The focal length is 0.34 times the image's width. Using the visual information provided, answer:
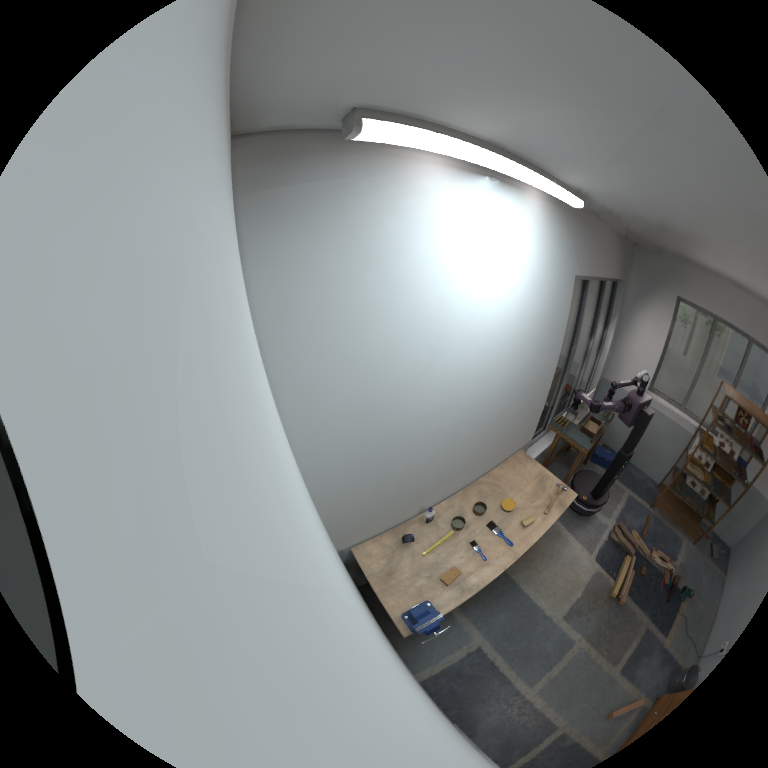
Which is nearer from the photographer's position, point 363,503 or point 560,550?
point 363,503

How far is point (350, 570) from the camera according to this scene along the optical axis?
59.13 inches

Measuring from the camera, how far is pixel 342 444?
0.916 metres

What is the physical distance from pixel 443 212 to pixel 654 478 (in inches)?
165.72

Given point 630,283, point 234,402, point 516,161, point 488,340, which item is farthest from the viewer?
point 630,283

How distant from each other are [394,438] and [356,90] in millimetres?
1087

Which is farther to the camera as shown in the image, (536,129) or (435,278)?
(435,278)

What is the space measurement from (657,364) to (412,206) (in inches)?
136.10

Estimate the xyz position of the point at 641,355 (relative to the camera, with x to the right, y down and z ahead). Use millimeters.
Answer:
(3157, -349, 2109)

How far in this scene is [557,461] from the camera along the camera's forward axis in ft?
8.996

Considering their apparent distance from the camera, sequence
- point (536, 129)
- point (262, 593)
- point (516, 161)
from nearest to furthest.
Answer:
1. point (262, 593)
2. point (536, 129)
3. point (516, 161)

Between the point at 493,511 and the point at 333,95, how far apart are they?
198.0 cm

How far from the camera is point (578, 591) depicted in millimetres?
1365

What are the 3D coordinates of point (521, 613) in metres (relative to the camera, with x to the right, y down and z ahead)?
(1.137, 1.898, 1.368)

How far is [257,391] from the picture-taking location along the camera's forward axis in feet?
0.689

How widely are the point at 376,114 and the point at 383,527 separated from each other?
1741mm

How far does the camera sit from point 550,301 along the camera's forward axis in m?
1.191

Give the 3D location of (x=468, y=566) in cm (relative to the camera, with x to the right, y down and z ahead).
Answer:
(47.1, 101.8, 117.0)

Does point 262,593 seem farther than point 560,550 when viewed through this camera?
No

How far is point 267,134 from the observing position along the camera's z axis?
1.212 ft

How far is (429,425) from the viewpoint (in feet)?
3.648

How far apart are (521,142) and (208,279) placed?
0.845m

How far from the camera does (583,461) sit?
2656 millimetres
